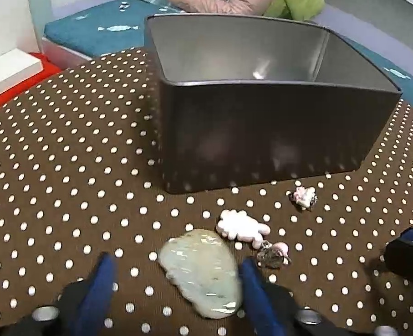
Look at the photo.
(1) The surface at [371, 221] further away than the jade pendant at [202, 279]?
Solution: yes
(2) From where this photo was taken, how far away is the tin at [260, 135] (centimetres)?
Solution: The depth of the tin at [260, 135] is 13.2 centimetres.
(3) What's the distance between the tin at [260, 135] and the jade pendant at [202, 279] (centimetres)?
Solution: The Euclidean distance from the tin at [260, 135] to the jade pendant at [202, 279] measures 7.1 centimetres.
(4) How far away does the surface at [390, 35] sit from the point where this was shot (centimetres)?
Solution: In camera coordinates, the surface at [390, 35] has a depth of 112.4 centimetres.
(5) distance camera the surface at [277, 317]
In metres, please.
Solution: In this image, the depth of the surface at [277, 317] is roughly 0.073 metres.
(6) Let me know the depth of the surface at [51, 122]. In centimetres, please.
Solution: From the lens, the surface at [51, 122] is about 18.2 centimetres away.
